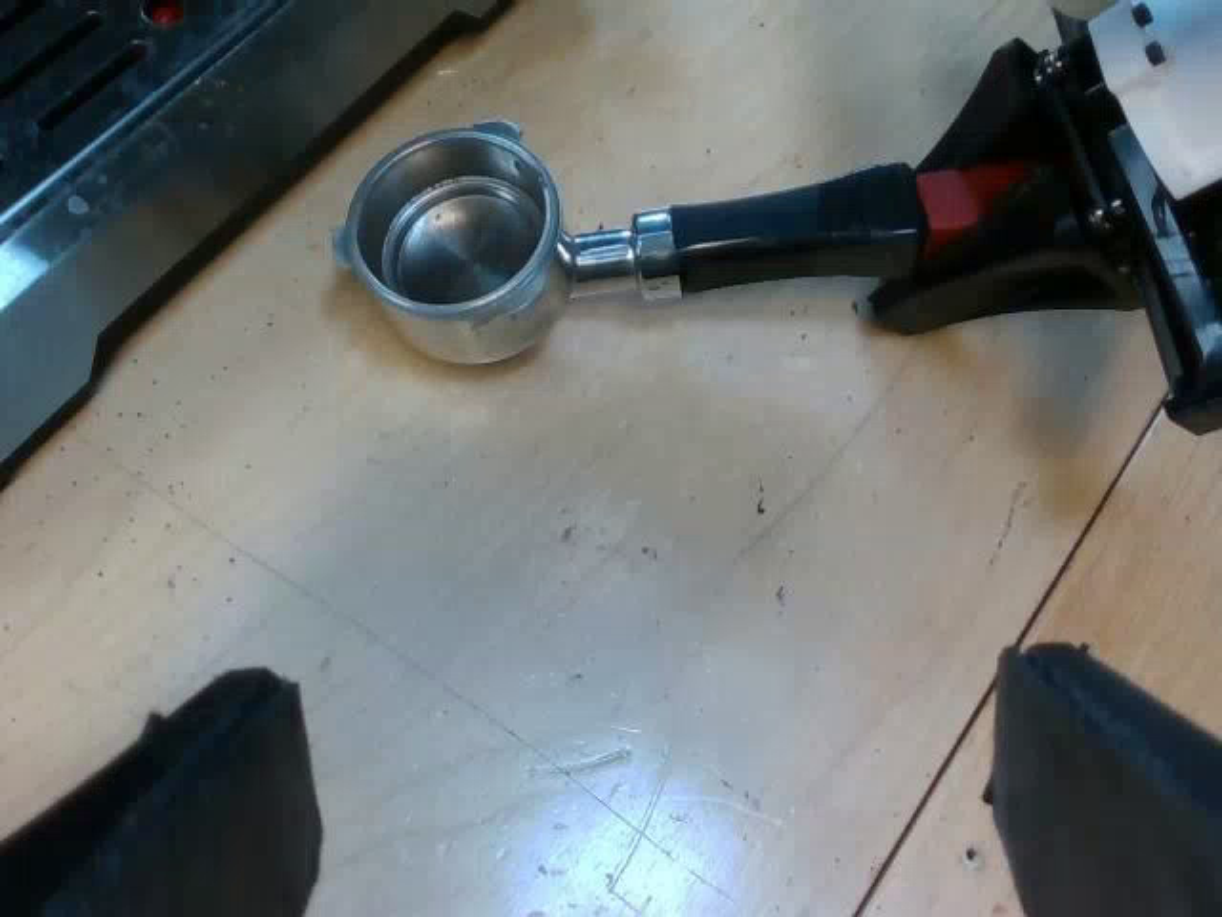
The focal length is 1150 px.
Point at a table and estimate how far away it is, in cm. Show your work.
Position in the image: (632, 574)
Edges: (35, 458), (1121, 458)
Apparent size = 1121 - 35 = 1086 px
Physical size ≈ 31.6 cm
Distance from the camera = focal length · physical size / apparent size = 1150 · 31.6 / 1086 = 33.5 cm
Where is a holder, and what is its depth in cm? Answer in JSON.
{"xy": [459, 239], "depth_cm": 33.4}
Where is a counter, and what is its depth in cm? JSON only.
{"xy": [726, 574], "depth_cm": 32.9}
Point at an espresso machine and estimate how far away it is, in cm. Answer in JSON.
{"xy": [115, 172], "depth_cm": 29.3}
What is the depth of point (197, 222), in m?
0.317
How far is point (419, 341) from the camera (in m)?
0.324
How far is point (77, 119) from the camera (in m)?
0.295
